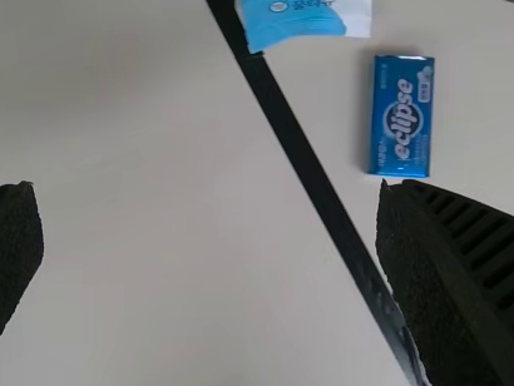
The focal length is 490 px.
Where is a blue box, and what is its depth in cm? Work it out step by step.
Location: (403, 77)
Endpoints: (372, 114), (431, 117)
Apparent size = √((431 − 372)² + (117 − 114)²) = 59 px
Real size ≈ 3.7 cm
Depth = focal length × real size ÷ apparent size = 490 × 3.7 ÷ 59 = 30.7 cm
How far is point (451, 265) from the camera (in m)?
0.08
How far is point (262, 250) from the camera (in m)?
0.34
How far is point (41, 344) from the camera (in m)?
0.34
